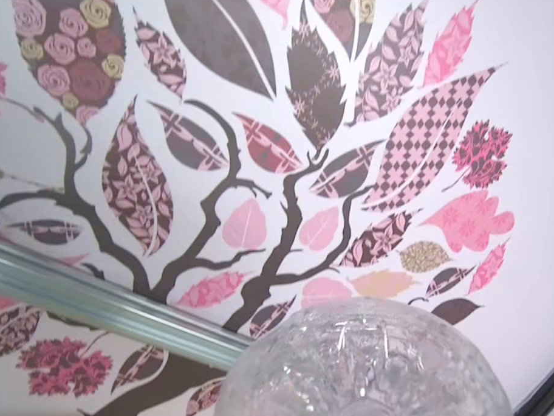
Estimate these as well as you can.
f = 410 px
**Compute the depth of the spot at [201, 93] in camera coordinates.**
39.9 cm

**Camera-to-spot at [390, 193] range?**
47.1 cm

**If I'm looking through this camera, how far away is the spot at [225, 154]?**
42.5 cm

**Give the 3D distance separating the spot at [237, 227] and the spot at [201, 93].**
13.2 cm

**Quick one: depth of the spot at [201, 327]?**
47.2 cm

